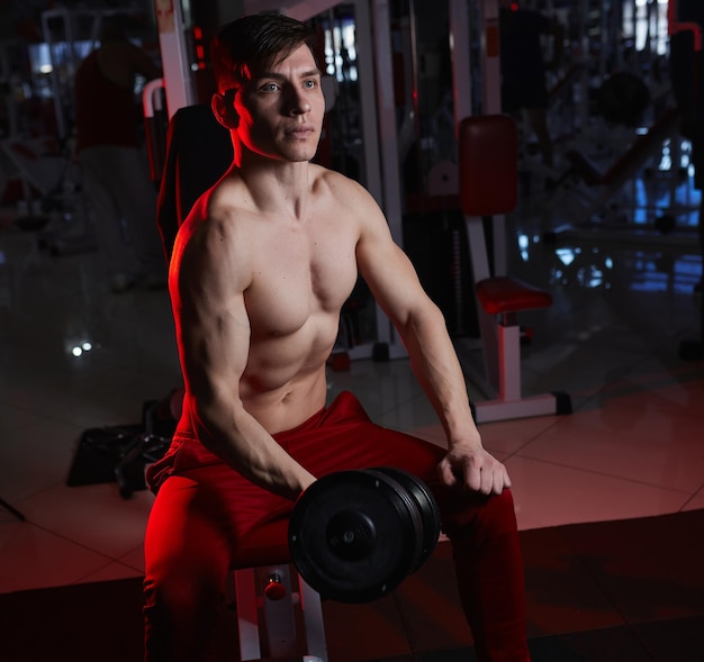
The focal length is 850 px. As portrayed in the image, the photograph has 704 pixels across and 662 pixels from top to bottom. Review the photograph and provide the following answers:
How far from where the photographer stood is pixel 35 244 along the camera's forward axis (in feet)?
22.6

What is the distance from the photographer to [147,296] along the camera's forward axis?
5.02 meters

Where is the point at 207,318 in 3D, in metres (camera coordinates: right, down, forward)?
(-0.21, -0.02, 1.23)

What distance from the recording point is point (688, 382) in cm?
308

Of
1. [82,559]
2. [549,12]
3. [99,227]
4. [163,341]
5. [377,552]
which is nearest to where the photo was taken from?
[377,552]

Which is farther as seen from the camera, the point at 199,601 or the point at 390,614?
the point at 390,614

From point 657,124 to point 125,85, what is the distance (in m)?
2.93

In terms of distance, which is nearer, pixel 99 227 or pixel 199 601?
pixel 199 601

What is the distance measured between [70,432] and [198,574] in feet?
6.51

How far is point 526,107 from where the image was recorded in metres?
6.43

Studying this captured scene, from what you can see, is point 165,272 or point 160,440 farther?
point 165,272

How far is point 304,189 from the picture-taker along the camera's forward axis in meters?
1.33

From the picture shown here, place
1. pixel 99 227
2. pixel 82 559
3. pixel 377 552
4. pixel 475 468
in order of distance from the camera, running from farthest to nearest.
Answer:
pixel 99 227 > pixel 82 559 > pixel 475 468 > pixel 377 552

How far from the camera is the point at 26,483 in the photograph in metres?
2.58

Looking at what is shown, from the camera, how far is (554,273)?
4793mm

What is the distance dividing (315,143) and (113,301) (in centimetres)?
394

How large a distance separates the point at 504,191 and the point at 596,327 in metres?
1.13

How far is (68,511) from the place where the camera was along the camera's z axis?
239 centimetres

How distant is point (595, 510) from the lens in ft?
7.20

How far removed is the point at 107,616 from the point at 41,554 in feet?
1.31

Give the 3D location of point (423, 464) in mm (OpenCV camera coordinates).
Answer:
(116, 217, 1372)

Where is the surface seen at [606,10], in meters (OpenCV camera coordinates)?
(3.18, -4.00, 10.56)

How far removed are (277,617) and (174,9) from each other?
140 cm
